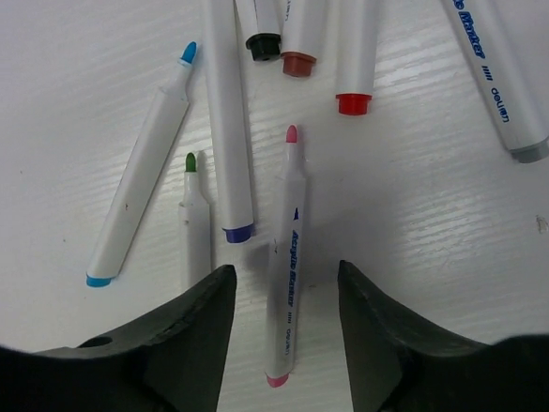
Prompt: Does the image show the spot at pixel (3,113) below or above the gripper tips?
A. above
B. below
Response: A.

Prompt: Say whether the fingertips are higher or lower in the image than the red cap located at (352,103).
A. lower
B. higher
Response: A.

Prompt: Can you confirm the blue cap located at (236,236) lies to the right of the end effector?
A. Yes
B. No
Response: B.

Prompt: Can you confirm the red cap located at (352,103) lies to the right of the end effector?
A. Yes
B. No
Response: A.

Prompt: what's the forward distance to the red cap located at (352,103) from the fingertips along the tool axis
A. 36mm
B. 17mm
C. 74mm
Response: A.

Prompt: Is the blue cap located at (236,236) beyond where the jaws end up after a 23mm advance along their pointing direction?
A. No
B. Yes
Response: A.

